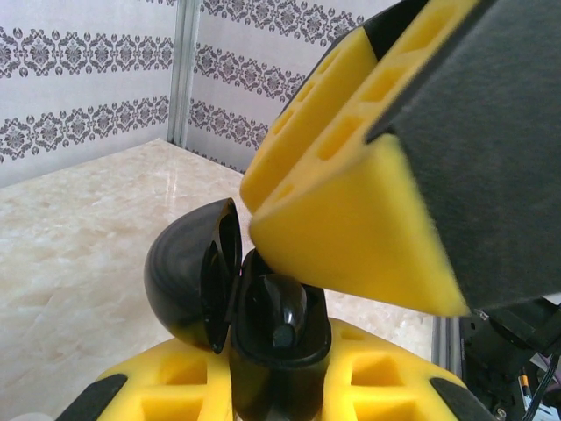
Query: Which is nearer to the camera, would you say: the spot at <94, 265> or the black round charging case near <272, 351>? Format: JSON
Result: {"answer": "black round charging case near <272, 351>"}
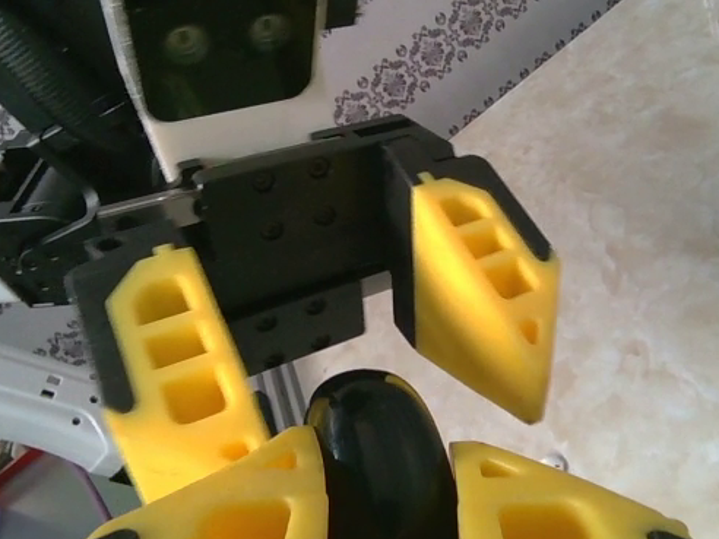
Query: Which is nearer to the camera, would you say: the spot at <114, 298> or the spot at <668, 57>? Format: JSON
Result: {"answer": "spot at <114, 298>"}
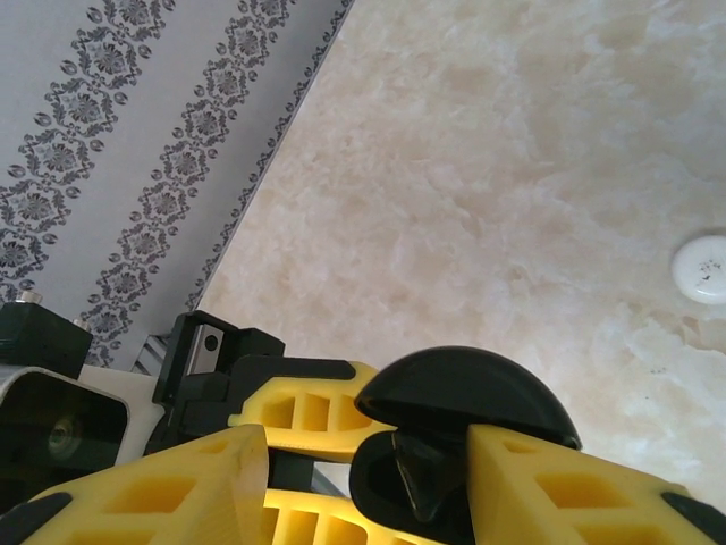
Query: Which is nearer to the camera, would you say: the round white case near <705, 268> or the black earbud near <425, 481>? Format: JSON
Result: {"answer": "black earbud"}
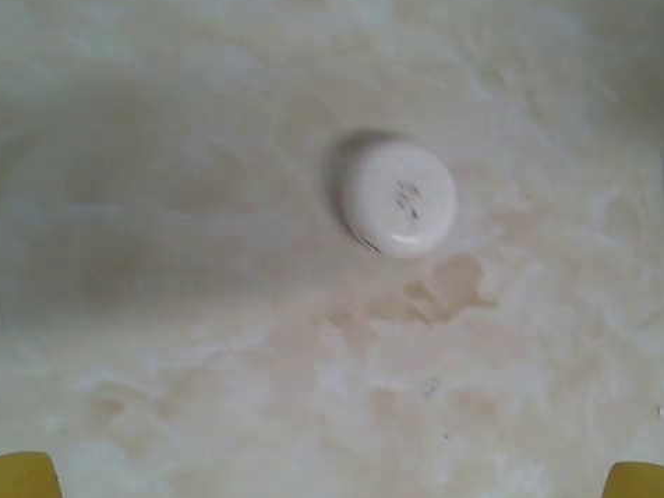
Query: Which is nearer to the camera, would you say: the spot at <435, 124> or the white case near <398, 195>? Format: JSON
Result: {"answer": "white case near <398, 195>"}
